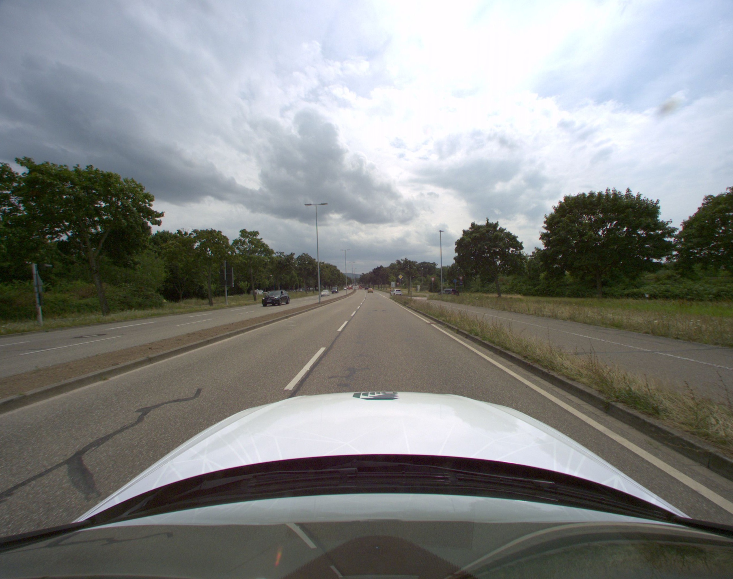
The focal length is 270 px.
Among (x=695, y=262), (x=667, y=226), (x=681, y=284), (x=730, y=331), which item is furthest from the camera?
(x=681, y=284)

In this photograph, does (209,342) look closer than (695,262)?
Yes

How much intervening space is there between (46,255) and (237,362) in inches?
760

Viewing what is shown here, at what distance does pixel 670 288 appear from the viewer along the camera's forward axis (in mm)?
47572

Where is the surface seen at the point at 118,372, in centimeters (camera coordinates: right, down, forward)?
(-466, 153, 504)

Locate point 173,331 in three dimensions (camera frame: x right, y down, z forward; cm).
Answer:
(-823, 178, 1138)

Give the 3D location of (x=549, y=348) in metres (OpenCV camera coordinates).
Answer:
(3.41, 1.15, 5.25)

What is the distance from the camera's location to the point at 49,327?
14.5 m

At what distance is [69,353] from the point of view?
24.1 ft

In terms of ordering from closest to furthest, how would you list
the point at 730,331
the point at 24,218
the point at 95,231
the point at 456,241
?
the point at 730,331
the point at 24,218
the point at 95,231
the point at 456,241

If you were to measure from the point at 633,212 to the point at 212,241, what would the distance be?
42489 millimetres

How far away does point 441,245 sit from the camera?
1357 inches

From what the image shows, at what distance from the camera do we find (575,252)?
28556 millimetres

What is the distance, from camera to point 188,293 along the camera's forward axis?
58316 millimetres

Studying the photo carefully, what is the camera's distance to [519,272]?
3811 cm

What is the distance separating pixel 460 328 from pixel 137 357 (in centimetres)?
872

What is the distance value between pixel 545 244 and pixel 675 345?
32237mm

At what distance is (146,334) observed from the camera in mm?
10870

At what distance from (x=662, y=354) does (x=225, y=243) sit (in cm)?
3308

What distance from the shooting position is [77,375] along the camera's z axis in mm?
4572

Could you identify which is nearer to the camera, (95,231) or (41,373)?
(41,373)

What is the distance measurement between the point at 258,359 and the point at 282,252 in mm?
49853

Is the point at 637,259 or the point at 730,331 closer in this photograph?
the point at 730,331
